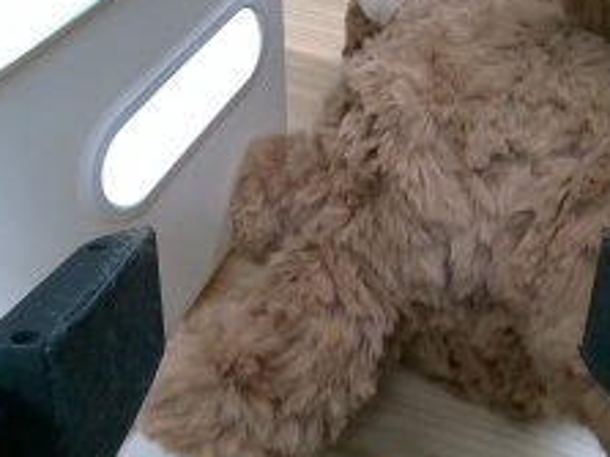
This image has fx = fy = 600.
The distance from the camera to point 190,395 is 0.160 m.
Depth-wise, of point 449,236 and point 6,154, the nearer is point 6,154.
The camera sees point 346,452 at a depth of 0.215 m.
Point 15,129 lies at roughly 0.128 m from the camera.
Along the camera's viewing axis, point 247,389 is 0.161 m out.
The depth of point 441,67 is 0.177 m.
